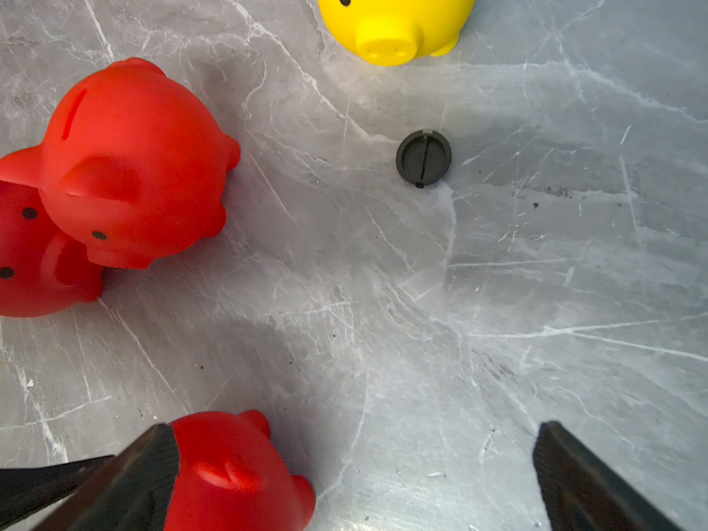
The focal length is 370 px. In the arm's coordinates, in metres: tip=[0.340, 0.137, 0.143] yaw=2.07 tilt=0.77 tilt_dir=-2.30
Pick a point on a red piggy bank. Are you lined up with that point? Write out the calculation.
Red piggy bank: at (130, 163)
Where the gripper would land if lowered vertically: (424, 384)
Gap right in the image ≈ -0.143 m
Gap up in the image ≈ 0.109 m
Image right, in the arm's axes = (cos(yaw), sin(yaw)) = (cos(2.07), sin(2.07)) = (-0.479, 0.878)
Image up, in the arm's axes = (-sin(yaw), cos(yaw)) = (-0.878, -0.479)
Move = gap right × image right + gap up × image up = -0.143 × (-0.479, 0.878) + 0.109 × (-0.878, -0.479) = (-0.027, -0.178) m
Goal = tip + move = (0.340, 0.137) + (-0.027, -0.178) = (0.313, -0.041) m
Distance to move = √((-0.027)² + (-0.178)²) = 0.180 m
Lined up (within 0.02 m)? 0.180 ≥ 0.02, so no
